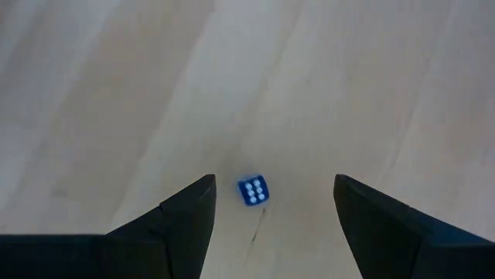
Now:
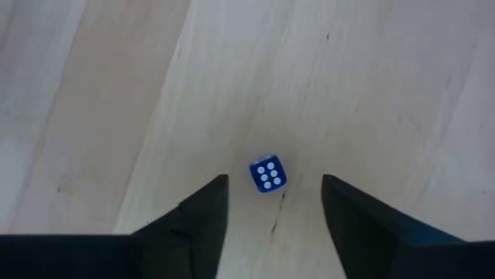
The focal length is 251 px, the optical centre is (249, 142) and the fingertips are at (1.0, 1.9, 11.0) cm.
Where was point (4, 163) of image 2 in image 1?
[3, 163]
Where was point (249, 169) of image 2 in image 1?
[237, 185]
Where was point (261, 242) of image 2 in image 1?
[241, 250]
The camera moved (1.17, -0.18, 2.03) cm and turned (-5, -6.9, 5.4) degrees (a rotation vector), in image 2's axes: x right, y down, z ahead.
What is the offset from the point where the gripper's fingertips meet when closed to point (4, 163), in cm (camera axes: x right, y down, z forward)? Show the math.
Same point in image 1: (3, 163)
Lens distortion: small
Corrected for the turn = (3, 163) rotated by (5, 6.9, -5.4) degrees = (59, 159)
Parallax in x = 59 - 4 = 55 px
Pixels from centre = 59 - 249 = -190 px
Depth = (focal length * move right - pixels from centre * move ahead) / parallax = (251 * 1.17 - (-190) * 2.03) / 55 = (293.67 - (-385.7)) / 55 = 679.37 / 55 = 12.4 cm
Right of the camera: about -12.3 cm
Down from the camera: about 1.0 cm
Offset = (right, down, depth) - fingertips = (-12.3, 1.0, 12.4) - (1.0, 1.9, 11.0) = (-13.3, -0.9, 1.4) cm
Between the fingers? no
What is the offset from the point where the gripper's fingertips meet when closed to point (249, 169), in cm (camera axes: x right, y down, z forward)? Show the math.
Same point in image 1: (237, 185)
Lens distortion: small
Corrected for the turn = (237, 185) rotated by (5, 6.9, -5.4) degrees = (270, 162)
Parallax in x = 270 - 249 = 21 px
Pixels from centre = 270 - 249 = 21 px
Depth = (focal length * move right - pixels from centre * move ahead) / parallax = (251 * 1.17 - 21 * 2.03) / 21 = (293.67 - 42.63) / 21 = 251.04 / 21 = 12.0 cm
Right of the camera = (x - centre x) * depth / focal length = (249 - 249) * 12.0 / 251 = 0.0 cm
Down from the camera = (y - centre y) * depth / focal length = (169 - 142) * 12.0 / 251 = 1.3 cm
Offset = (right, down, depth) - fingertips = (0.0, 1.3, 12.0) - (1.0, 1.9, 11.0) = (-1.0, -0.6, 1.0) cm
Between the fingers? maybe
